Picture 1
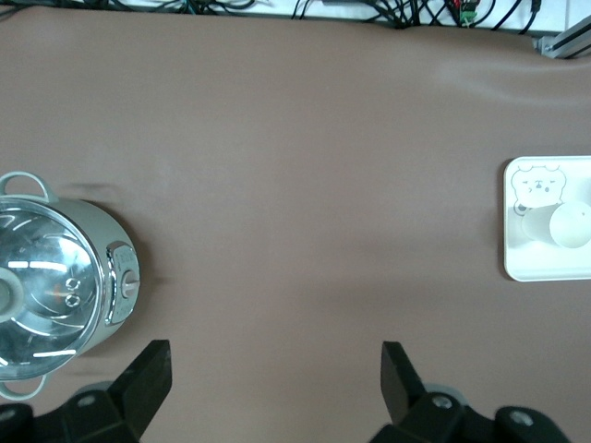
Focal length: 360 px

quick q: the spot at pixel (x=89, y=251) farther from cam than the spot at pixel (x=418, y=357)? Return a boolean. False
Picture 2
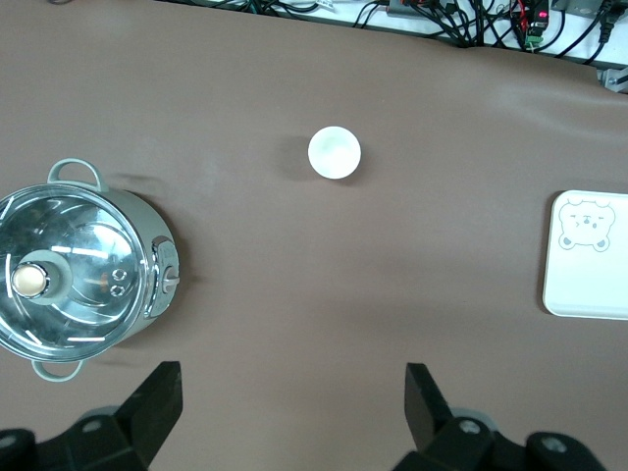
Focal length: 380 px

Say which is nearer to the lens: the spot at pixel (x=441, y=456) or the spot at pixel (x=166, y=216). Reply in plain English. Weighing the spot at pixel (x=441, y=456) against the spot at pixel (x=166, y=216) for camera distance, the nearer is the spot at pixel (x=441, y=456).
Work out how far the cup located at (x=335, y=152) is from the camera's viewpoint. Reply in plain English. The cup located at (x=335, y=152) lies at roughly 57.6 centimeters from the camera.
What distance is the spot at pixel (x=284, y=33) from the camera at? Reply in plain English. The spot at pixel (x=284, y=33) lies at roughly 63.2 centimeters from the camera.
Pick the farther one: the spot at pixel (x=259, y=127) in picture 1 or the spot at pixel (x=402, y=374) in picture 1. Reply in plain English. Of the spot at pixel (x=259, y=127) in picture 1 and the spot at pixel (x=402, y=374) in picture 1, the more distant from the viewpoint is the spot at pixel (x=259, y=127) in picture 1.
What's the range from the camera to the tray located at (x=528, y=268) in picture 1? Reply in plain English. The camera is separated from the tray located at (x=528, y=268) in picture 1 by 63.7 centimeters.
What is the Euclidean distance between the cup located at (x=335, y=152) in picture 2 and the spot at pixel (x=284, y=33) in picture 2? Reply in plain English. The cup located at (x=335, y=152) in picture 2 and the spot at pixel (x=284, y=33) in picture 2 sit about 23.5 centimeters from each other.
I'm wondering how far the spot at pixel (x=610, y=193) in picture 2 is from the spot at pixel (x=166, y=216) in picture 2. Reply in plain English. The distance of the spot at pixel (x=166, y=216) in picture 2 from the spot at pixel (x=610, y=193) in picture 2 is about 77.2 centimeters.
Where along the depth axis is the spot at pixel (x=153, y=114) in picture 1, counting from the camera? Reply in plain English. The camera is separated from the spot at pixel (x=153, y=114) in picture 1 by 60.1 centimeters.
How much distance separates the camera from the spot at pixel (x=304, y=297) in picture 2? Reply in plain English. The picture puts the spot at pixel (x=304, y=297) in picture 2 at a depth of 65.6 centimeters.
